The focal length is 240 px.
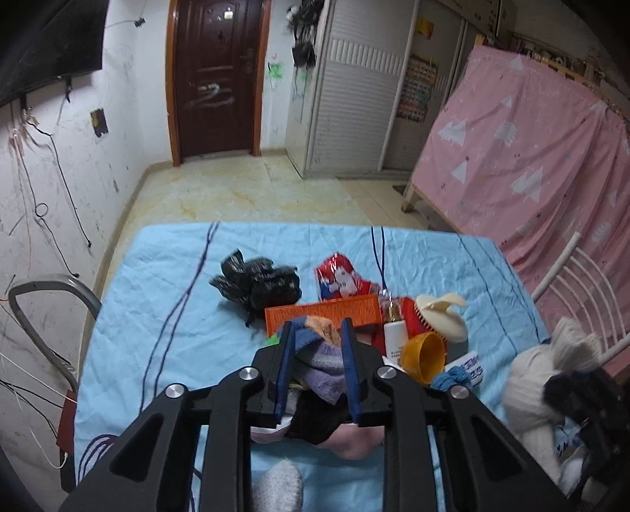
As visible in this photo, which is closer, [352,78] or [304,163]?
[352,78]

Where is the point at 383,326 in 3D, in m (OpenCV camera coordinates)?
(0.055, 0.048, 0.191)

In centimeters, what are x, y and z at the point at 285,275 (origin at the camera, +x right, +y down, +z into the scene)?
(-2.5, 0.6, 19.7)

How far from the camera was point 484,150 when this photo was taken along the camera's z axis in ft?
3.479

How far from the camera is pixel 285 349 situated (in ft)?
0.303

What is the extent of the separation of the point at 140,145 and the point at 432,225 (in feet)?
8.622

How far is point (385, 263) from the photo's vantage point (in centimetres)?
28.2

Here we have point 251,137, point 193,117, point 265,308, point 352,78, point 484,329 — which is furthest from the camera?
point 251,137

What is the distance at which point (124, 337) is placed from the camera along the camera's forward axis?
0.166 metres

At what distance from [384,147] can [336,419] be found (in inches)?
89.06

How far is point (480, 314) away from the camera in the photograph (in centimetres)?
24.7

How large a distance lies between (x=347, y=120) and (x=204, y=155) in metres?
1.423

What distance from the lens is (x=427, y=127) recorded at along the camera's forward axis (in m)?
1.921

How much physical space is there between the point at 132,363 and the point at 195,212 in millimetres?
1576

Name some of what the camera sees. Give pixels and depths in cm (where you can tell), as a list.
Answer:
- crumpled black plastic bag [258, 282]: 19.4 cm
- white rack [579, 299]
- pink curtain [531, 149]
- orange box [323, 310]
- blue-covered table [157, 299]: 20.2 cm
- red snack wrapper [342, 277]: 21.7 cm

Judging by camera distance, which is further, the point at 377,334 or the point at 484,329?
the point at 484,329

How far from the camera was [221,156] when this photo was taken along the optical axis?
6.967 feet

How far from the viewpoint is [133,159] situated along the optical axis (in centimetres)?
145.3
